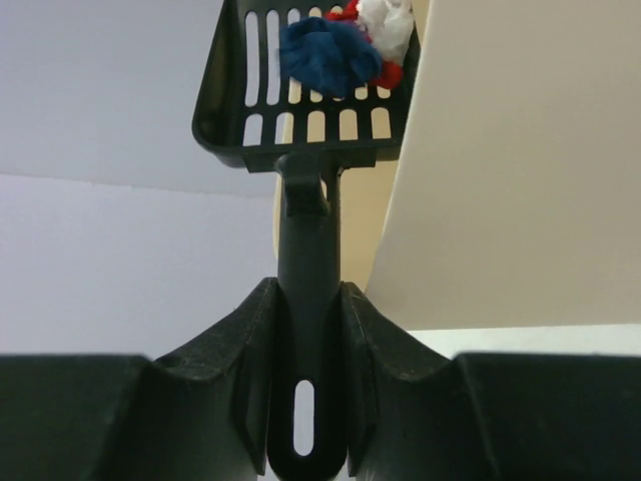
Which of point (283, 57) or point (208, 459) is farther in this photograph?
point (283, 57)

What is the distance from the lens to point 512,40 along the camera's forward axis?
5.00 inches

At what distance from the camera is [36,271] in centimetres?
58.5

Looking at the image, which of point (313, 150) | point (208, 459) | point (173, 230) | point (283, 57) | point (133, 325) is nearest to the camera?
point (208, 459)

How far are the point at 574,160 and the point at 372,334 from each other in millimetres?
113

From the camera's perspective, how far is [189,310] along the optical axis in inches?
25.46

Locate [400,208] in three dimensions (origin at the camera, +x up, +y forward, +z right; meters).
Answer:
(0.010, 0.135, 0.028)

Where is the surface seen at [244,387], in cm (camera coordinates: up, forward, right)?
(-2.8, 7.3, -1.4)

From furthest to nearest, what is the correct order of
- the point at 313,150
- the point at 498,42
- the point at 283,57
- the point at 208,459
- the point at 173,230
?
the point at 173,230 → the point at 283,57 → the point at 313,150 → the point at 498,42 → the point at 208,459

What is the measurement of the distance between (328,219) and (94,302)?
1.934 feet

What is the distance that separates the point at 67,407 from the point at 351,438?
0.083 metres

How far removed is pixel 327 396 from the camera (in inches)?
4.44

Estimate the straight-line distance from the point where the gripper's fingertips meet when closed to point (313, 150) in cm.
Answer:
5.3

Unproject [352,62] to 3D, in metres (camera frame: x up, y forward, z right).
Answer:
(0.083, 0.184, 0.016)

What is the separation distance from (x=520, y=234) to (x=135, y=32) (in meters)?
0.685

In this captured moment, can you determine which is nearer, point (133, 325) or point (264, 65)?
point (264, 65)

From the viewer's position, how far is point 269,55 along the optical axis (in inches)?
8.44

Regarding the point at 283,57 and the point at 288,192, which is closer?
the point at 288,192

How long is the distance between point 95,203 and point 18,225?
0.109 meters

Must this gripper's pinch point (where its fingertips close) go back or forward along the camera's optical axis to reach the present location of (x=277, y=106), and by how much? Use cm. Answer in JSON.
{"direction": "forward", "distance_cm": 4.6}

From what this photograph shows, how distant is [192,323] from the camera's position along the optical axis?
644 mm

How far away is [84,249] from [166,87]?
28.7cm

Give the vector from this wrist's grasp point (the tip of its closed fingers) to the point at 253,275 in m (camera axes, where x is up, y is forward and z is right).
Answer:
(-0.044, 0.543, -0.110)

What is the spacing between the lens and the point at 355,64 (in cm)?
18.3

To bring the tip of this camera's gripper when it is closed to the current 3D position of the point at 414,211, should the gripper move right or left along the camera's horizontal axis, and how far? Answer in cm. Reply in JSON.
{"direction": "right", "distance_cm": 3.6}

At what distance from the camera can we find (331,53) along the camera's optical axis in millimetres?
182

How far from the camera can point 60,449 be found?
29mm
